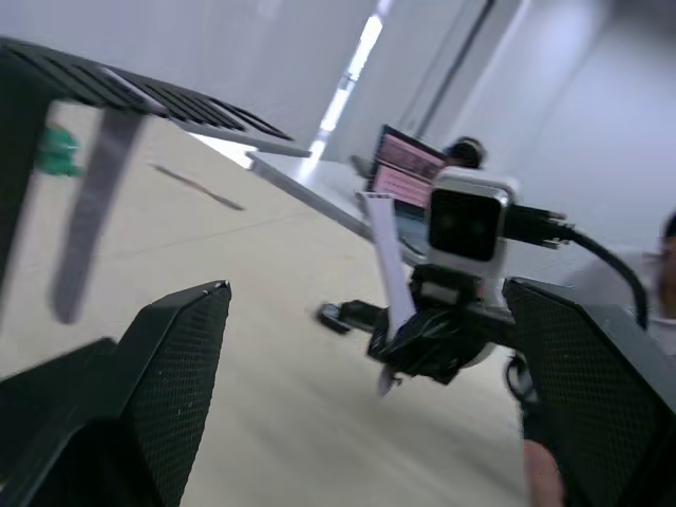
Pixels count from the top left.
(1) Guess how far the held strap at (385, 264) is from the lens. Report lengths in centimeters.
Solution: approx. 22.2 cm
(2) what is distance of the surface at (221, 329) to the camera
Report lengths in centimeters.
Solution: approx. 9.6 cm
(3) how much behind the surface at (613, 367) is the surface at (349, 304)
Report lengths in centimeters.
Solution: approx. 20.6 cm
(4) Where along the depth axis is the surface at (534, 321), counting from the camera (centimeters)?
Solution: approx. 8.9 cm
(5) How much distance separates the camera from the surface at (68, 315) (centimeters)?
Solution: approx. 16.2 cm
